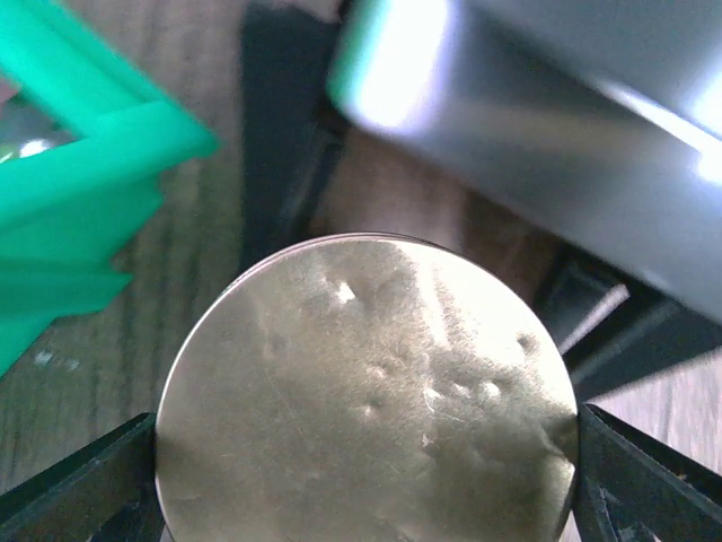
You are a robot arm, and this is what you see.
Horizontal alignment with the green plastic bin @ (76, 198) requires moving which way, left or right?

Left

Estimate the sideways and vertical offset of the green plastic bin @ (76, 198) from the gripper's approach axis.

Left by 5.8 cm, up by 4.9 cm

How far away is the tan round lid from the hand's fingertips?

1.7 cm

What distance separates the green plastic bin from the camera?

8.7 cm

